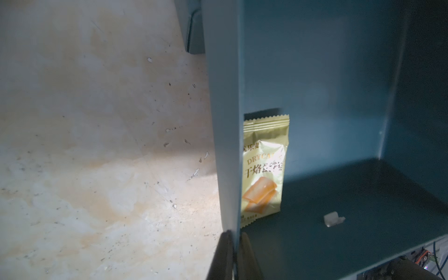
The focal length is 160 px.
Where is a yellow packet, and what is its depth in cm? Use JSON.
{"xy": [265, 131], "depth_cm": 10.0}
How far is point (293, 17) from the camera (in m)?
0.104
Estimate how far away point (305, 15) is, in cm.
10.6
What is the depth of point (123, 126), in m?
0.152
